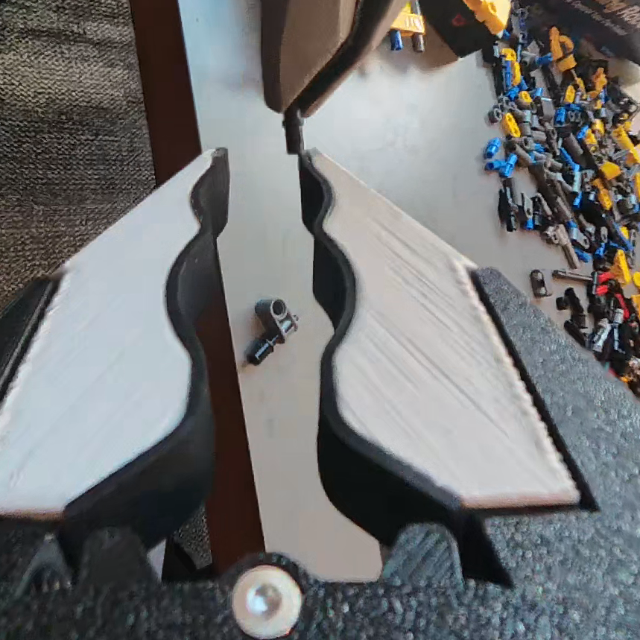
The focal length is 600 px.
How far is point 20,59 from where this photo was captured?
78.5 cm

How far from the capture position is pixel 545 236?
0.350 metres

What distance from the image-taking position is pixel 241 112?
0.206 metres

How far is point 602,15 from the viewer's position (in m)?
0.397

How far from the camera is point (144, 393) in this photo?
0.077 metres

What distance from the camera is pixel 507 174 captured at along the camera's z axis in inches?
12.70

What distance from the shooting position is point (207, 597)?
0.056 m

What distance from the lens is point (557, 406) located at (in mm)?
80
